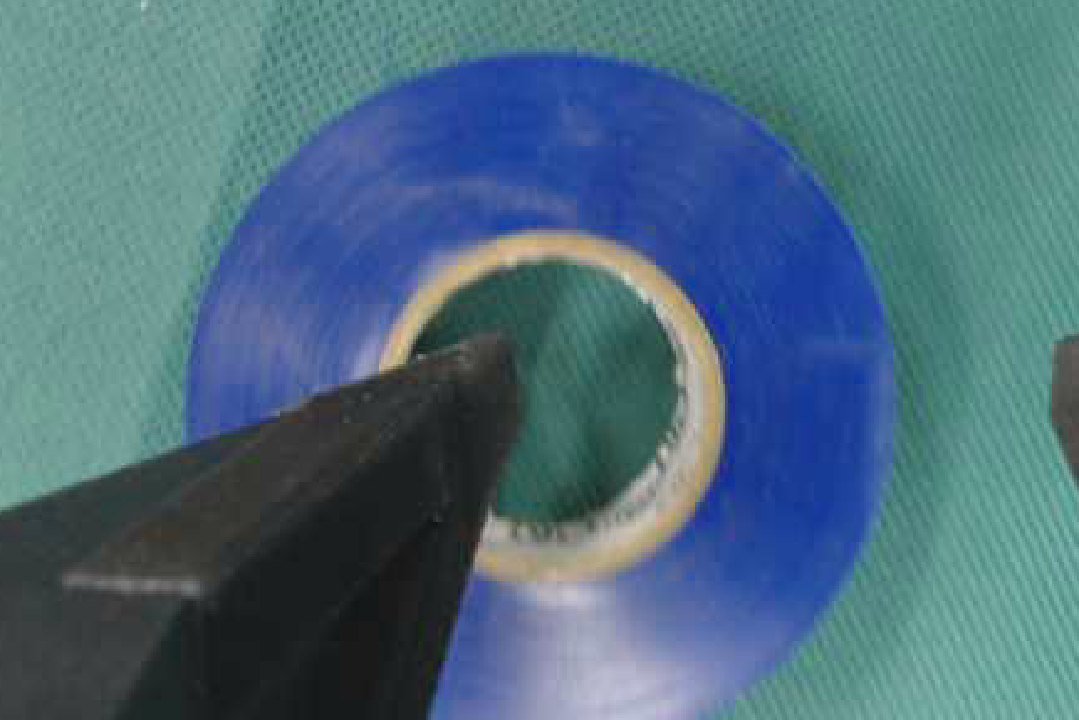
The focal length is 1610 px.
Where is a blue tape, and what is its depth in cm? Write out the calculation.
Location: (770, 454)
Opposite edges: (341, 116), (785, 655)
Span in the image = √((785 − 341)² + (655 − 116)²) = 698 px
Physical span ≈ 7.7 cm
Depth = focal length × physical span ÷ span in the image = 1610 × 7.7 ÷ 698 = 17.8 cm
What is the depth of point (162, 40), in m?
0.18
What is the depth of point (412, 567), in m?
0.13
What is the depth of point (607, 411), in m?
0.19
